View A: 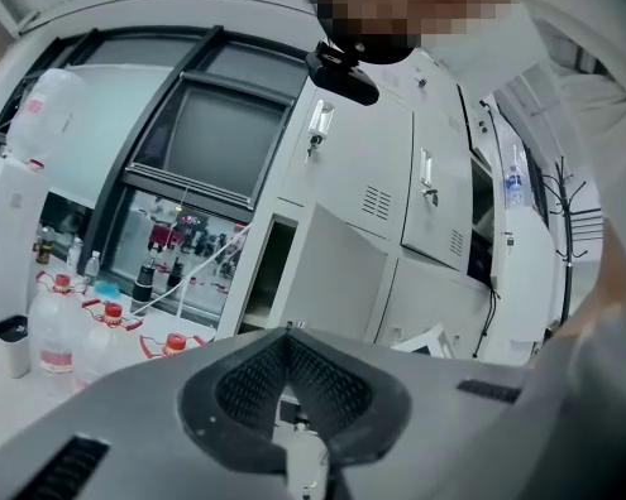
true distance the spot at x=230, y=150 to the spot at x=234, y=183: 226 mm.
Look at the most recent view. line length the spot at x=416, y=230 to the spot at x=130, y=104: 1859 mm.
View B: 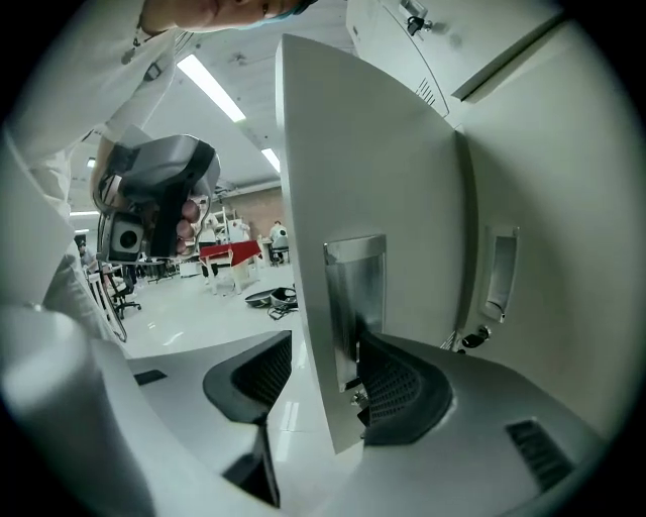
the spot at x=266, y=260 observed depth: 4422 mm.
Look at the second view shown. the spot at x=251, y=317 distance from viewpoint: 1488 mm.
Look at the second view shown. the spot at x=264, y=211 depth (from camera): 4835 mm.
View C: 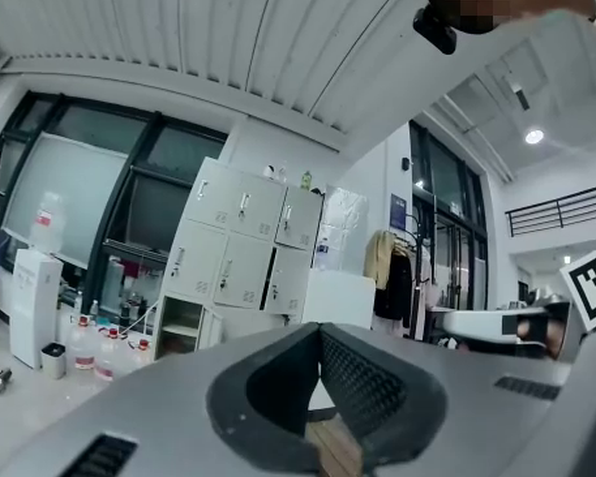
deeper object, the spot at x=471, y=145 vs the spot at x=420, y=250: The spot at x=471, y=145.
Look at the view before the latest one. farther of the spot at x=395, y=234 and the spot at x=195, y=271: The spot at x=195, y=271.
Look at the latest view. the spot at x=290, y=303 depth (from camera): 1255 mm.
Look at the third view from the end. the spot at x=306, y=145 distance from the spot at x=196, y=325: 980 mm.
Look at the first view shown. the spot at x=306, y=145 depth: 359 mm.
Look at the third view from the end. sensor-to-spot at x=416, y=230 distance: 427 mm.
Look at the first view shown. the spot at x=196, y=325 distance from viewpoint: 847 mm.
